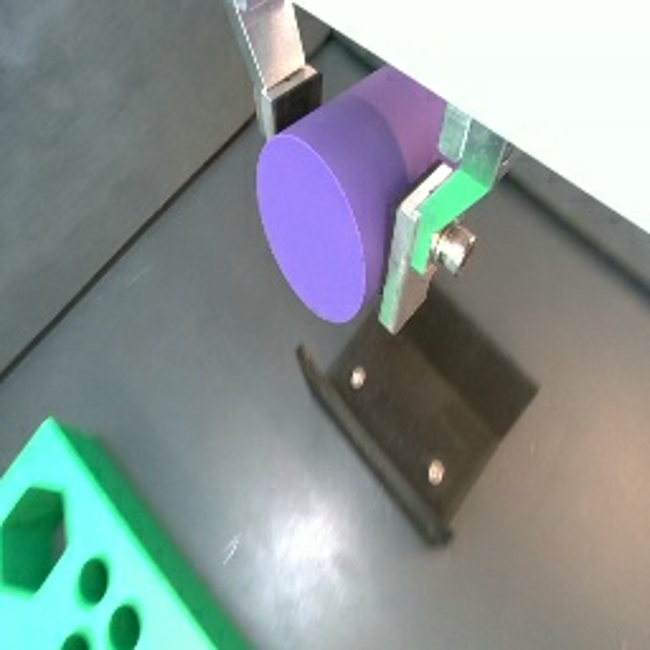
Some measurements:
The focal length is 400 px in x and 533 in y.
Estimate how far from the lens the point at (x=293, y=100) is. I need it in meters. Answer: 0.143 m
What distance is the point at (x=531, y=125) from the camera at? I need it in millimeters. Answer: 67 mm
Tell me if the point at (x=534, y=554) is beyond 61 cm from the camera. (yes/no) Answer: No
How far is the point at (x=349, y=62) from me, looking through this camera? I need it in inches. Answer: 16.5 in
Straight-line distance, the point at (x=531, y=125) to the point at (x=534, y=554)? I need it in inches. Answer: 10.4 in
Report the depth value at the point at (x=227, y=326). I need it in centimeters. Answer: 34.5 cm
